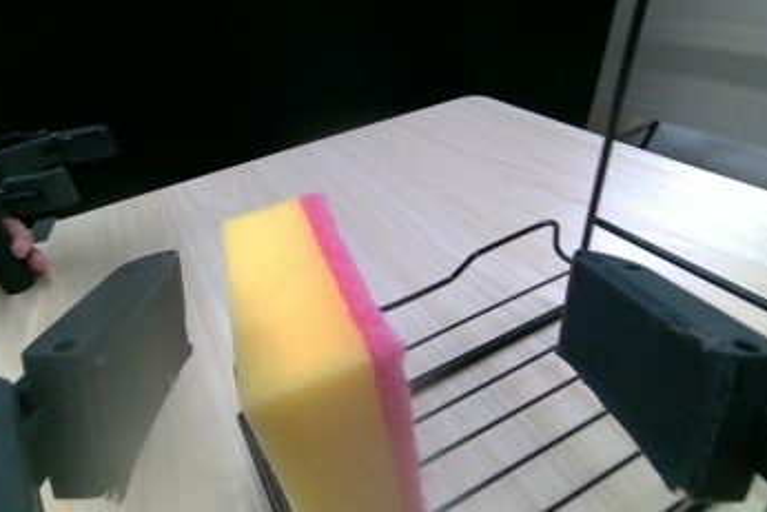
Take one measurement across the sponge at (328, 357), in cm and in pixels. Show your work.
Actual size ~ 3.2 cm
Endpoints: (236, 370), (401, 348)
Size in the image = sqrt((401 - 236)**2 + (370 - 348)**2) = 166 px
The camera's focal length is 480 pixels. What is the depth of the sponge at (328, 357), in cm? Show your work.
Distance from the camera = focal length * actual size / size in the image = 480 * 3.2 / 166 = 9.3 cm
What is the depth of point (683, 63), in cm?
115.9
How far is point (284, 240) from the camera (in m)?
0.124
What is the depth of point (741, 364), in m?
0.061
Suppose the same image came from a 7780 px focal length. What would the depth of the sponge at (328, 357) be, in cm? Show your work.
Distance from the camera = focal length * actual size / size in the image = 7780 * 3.2 / 166 = 150.0 cm
